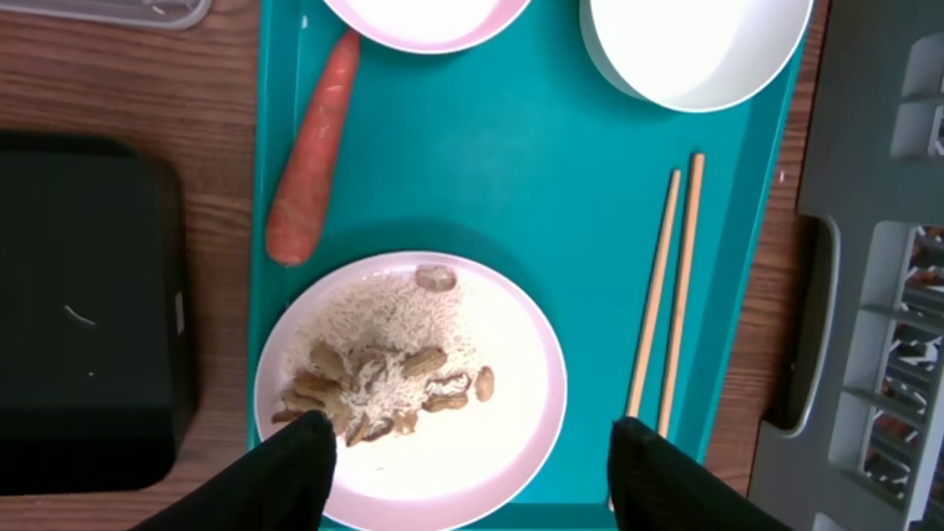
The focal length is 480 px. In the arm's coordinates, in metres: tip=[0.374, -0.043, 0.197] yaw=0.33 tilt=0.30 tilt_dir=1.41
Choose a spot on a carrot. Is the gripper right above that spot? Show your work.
Carrot: pixel (316, 151)
Spot straight below the gripper: (425, 262)
Gap right in the image: about -0.056 m
Gap up in the image: about 0.061 m
Image right, in the arm's axes = (cos(yaw), sin(yaw)) = (cos(0.33), sin(0.33)) = (0.946, 0.324)
Image up, in the arm's axes = (-sin(yaw), cos(yaw)) = (-0.324, 0.946)
Move = gap right * image right + gap up * image up = -0.056 * (0.946, 0.324) + 0.061 * (-0.324, 0.946) = (-0.073, 0.040) m
Target = tip + move = (0.374, -0.043) + (-0.073, 0.040) = (0.301, -0.003) m
Distance to move = sqrt((-0.073)^2 + 0.040^2) = 0.083 m
Lined up (within 0.02 m)? 0.083 >= 0.02, so no
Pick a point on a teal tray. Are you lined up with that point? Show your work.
Teal tray: pixel (502, 177)
Spot straight below the gripper: (425, 262)
Gap right in the image: about 0.047 m
Gap up in the image: about 0.048 m
Image right, in the arm's axes = (cos(yaw), sin(yaw)) = (cos(0.33), sin(0.33)) = (0.946, 0.324)
Image up, in the arm's axes = (-sin(yaw), cos(yaw)) = (-0.324, 0.946)
Move = gap right * image right + gap up * image up = 0.047 * (0.946, 0.324) + 0.048 * (-0.324, 0.946) = (0.029, 0.061) m
Target = tip + move = (0.374, -0.043) + (0.029, 0.061) = (0.403, 0.018) m
Distance to move = sqrt(0.029^2 + 0.061^2) = 0.068 m
Lined up (within 0.02 m)? 0.068 >= 0.02, so no
